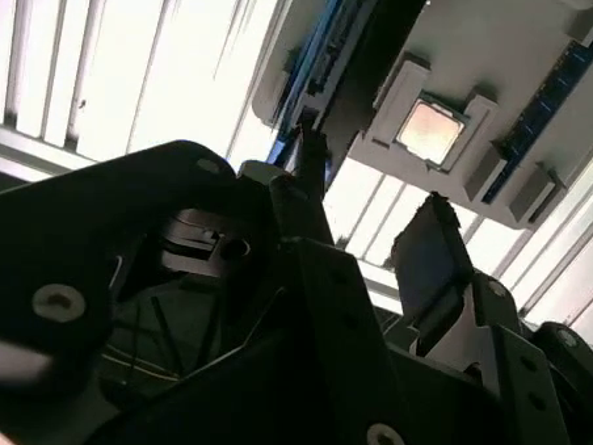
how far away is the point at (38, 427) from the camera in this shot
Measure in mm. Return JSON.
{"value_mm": 63}
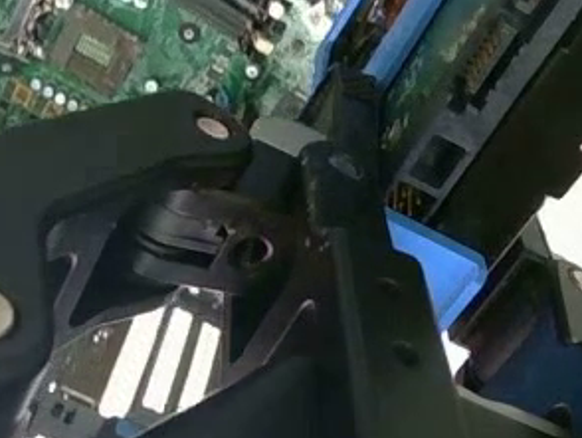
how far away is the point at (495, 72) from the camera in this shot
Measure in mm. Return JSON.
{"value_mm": 111}
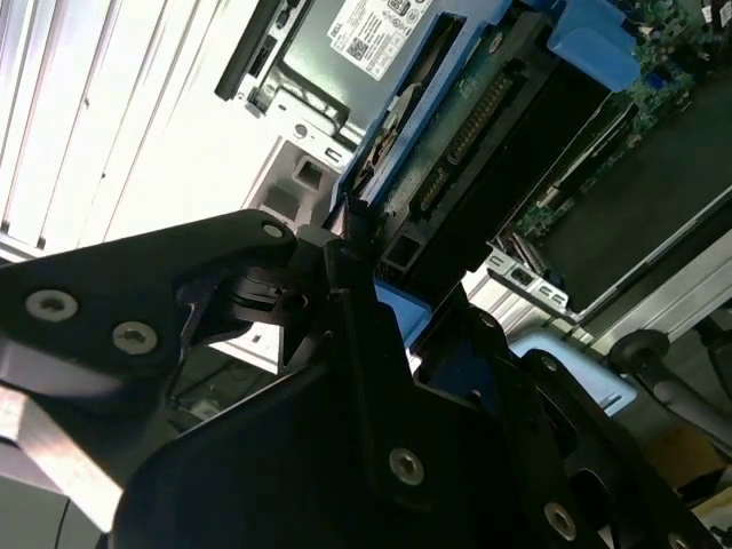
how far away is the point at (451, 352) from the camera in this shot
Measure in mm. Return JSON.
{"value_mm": 121}
